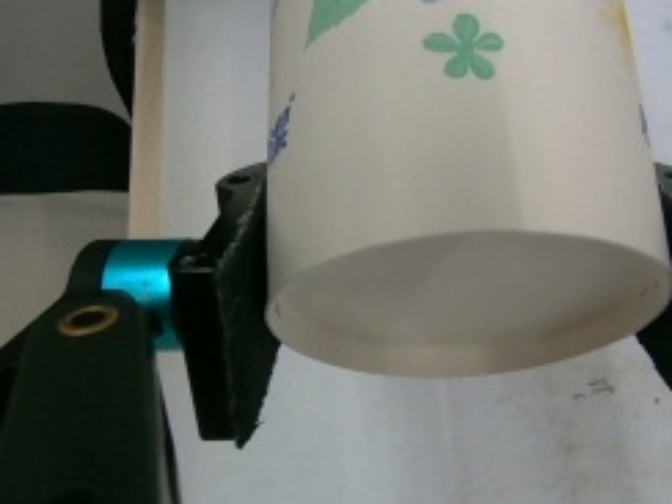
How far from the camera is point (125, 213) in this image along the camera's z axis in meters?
0.429

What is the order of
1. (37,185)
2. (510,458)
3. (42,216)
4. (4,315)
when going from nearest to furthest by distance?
(510,458), (4,315), (42,216), (37,185)

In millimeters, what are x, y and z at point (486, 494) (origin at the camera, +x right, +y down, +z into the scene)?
(51, 83, 202)

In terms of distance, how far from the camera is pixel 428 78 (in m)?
0.059

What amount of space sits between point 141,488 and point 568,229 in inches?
1.74

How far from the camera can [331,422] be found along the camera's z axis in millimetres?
216

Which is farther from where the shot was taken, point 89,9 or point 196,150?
point 89,9

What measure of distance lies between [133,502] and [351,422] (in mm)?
170

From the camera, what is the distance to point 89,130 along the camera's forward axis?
50.6 centimetres

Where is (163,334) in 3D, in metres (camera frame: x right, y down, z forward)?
(-0.022, 0.011, 0.082)

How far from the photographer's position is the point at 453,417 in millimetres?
213

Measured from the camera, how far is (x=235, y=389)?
0.084 meters

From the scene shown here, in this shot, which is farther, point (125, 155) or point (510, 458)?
point (125, 155)

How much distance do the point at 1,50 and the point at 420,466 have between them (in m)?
1.226

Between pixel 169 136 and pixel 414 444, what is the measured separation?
0.553 ft

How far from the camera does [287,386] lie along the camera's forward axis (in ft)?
0.731

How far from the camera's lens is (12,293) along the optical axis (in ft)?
1.262

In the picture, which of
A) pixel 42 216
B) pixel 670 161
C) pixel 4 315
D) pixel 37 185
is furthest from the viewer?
pixel 37 185

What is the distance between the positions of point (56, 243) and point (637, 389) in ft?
1.145

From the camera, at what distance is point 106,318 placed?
0.073 m

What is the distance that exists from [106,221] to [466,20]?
0.395 m

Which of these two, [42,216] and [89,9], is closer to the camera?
[42,216]

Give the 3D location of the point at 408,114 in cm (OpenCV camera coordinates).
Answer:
(0.7, -1.4, 5.9)
